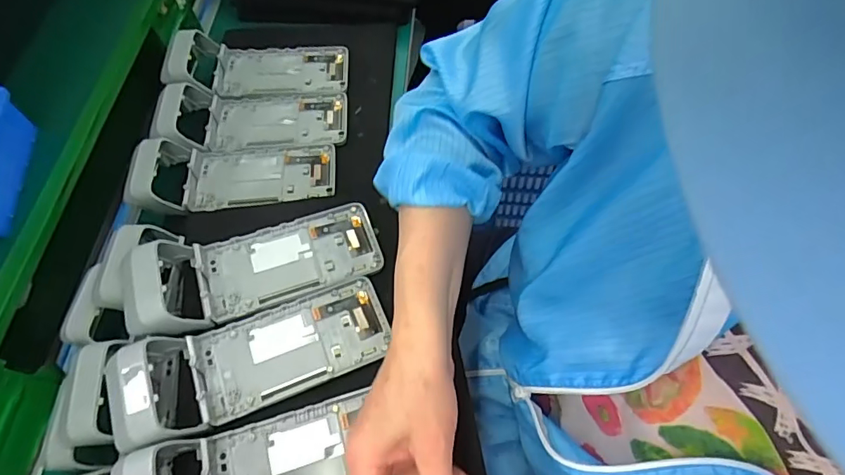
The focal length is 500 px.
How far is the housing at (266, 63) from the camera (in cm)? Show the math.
Edges: (164, 57), (347, 80)
Real size ~ 24.0 cm
Size in pixels = sqrt((347 - 164)**2 + (80 - 57)**2) = 184 px
Depth = focal length * real size / size in pixels = 500 * 24.0 / 184 = 65.2 cm
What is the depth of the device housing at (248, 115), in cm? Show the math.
Edges: (153, 114), (347, 128)
Real size ~ 23.7 cm
Size in pixels = sqrt((347 - 153)**2 + (128 - 114)**2) = 195 px
Depth = focal length * real size / size in pixels = 500 * 23.7 / 195 = 60.8 cm
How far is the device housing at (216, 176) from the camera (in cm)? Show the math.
Edges: (128, 174), (335, 184)
Real size ~ 23.8 cm
Size in pixels = sqrt((335 - 128)**2 + (184 - 174)**2) = 207 px
Depth = focal length * real size / size in pixels = 500 * 23.8 / 207 = 57.5 cm
